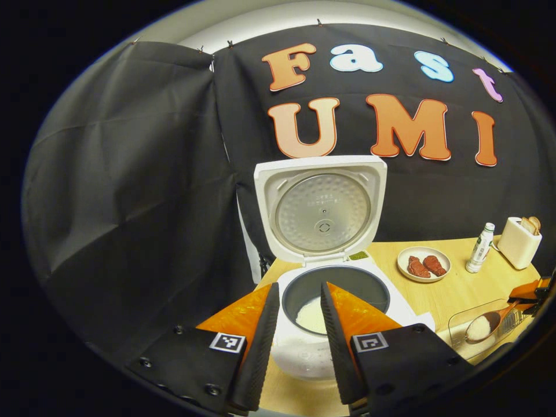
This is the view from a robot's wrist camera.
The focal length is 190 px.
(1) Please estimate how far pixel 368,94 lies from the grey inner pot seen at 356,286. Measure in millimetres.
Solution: 782 millimetres or so.
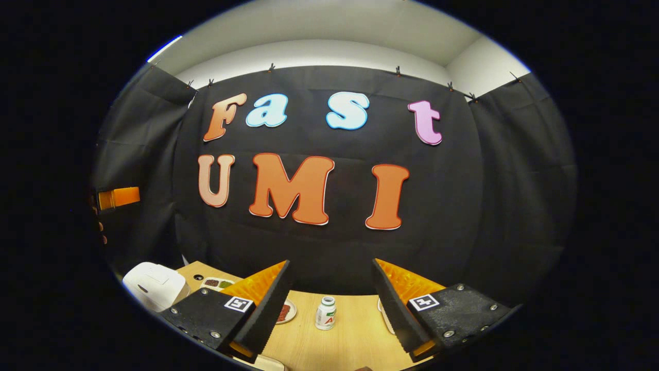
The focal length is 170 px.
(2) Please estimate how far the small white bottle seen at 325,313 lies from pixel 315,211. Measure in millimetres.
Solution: 446 millimetres or so.
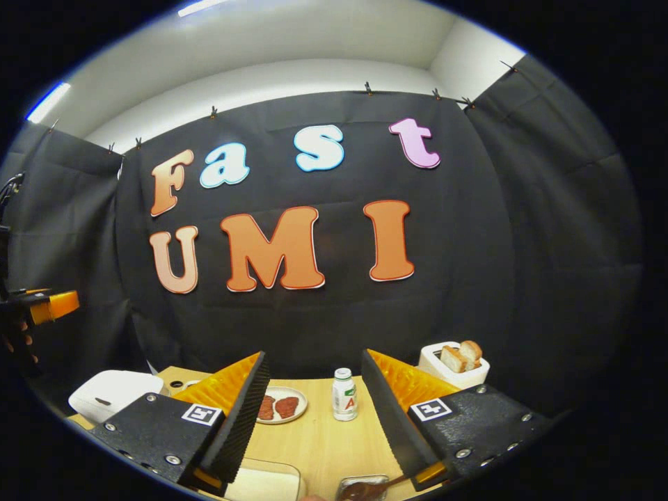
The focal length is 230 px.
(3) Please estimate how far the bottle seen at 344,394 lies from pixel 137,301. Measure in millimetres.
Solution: 1089 millimetres or so.
